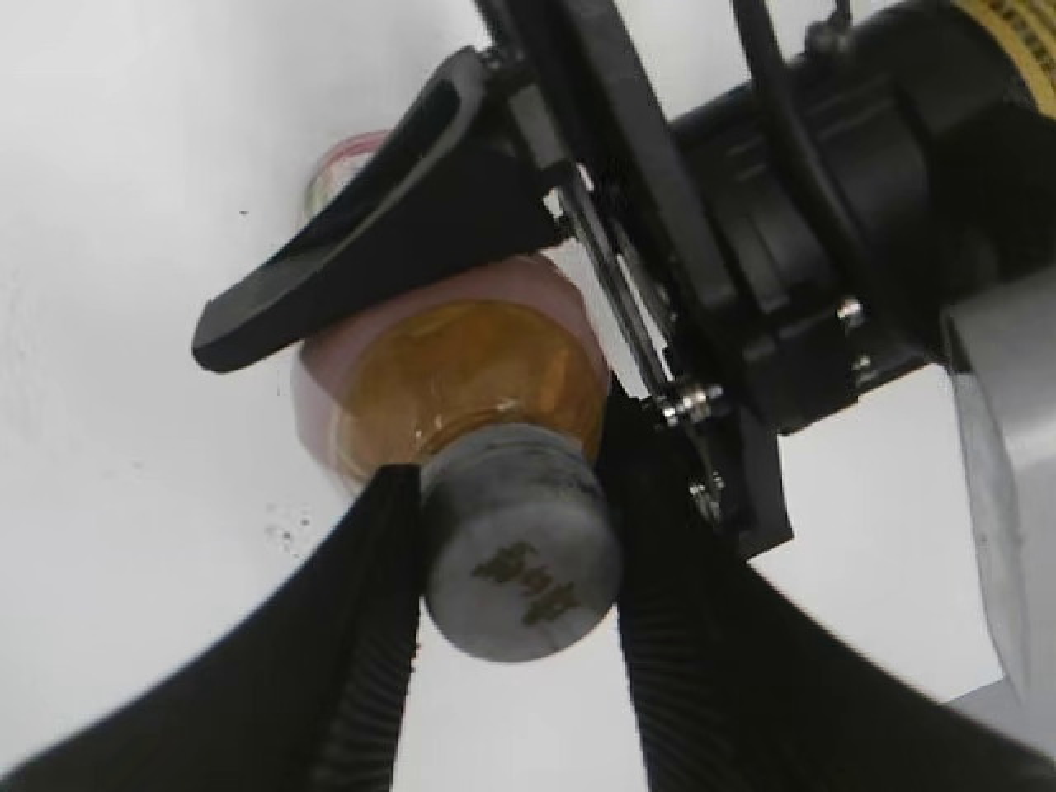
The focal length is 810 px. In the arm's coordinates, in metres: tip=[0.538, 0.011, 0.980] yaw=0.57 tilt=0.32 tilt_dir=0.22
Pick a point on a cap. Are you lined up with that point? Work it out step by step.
Cap: pixel (520, 563)
Spot straight below the gripper: (524, 535)
Error right in the picture: about -0.005 m
Error up in the picture: about 0.008 m (as if seen from straight overhead; perspective puts the point's pixel below the landing spot)
Picture right, in the arm's axes = (cos(yaw), sin(yaw)) = (cos(0.57), sin(0.57)) = (0.842, 0.540)
Picture up, in the arm's axes = (-sin(yaw), cos(yaw)) = (-0.540, 0.842)
Move = error right * picture right + error up * picture up = -0.005 * (0.842, 0.540) + 0.008 * (-0.540, 0.842) = (-0.009, 0.004) m
Goal = tip + move = (0.538, 0.011) + (-0.009, 0.004) = (0.529, 0.015) m
Length of the move = sqrt((-0.009)^2 + 0.004^2) = 0.010 m
Lined up (within 0.02 m)? 0.010 < 0.02, so yes
